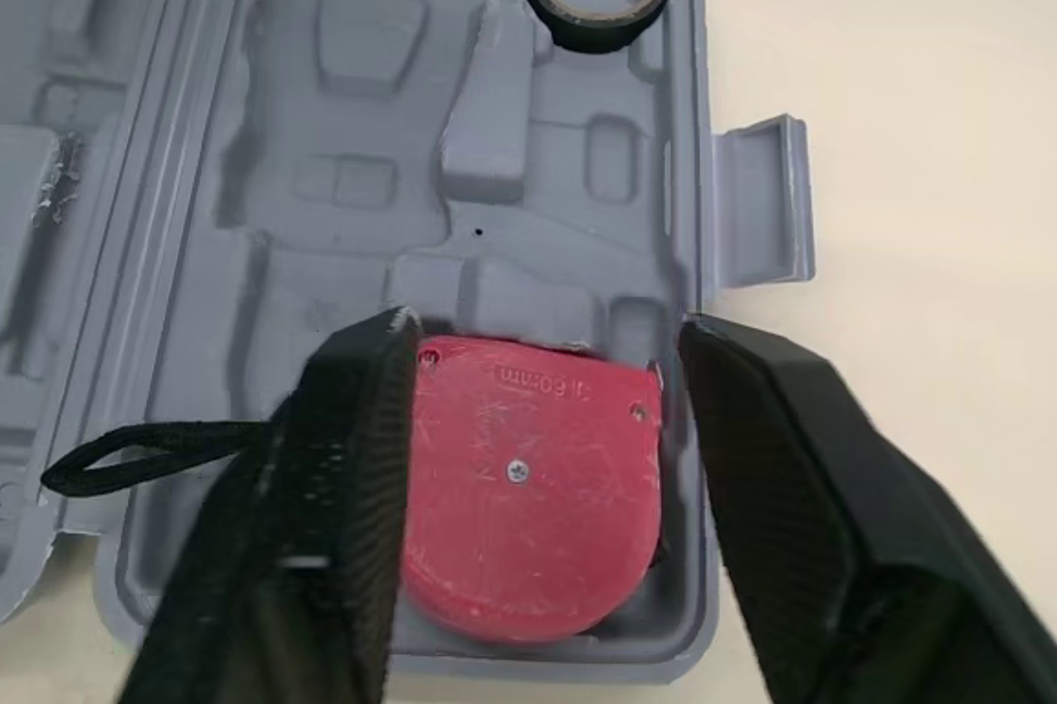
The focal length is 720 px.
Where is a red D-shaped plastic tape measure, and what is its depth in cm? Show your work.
Position in the image: (533, 475)
Edge pixels: (524, 641), (544, 350)
Size in the image = √((544 - 524)² + (641 - 350)²) = 292 px
Real size ≈ 5.6 cm
Depth = focal length × real size / size in the image = 720 × 5.6 / 292 = 13.8 cm
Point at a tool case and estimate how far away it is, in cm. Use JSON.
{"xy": [187, 66], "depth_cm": 16.1}
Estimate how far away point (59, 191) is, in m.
0.156
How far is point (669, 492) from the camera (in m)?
0.152
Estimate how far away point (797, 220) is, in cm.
15.1
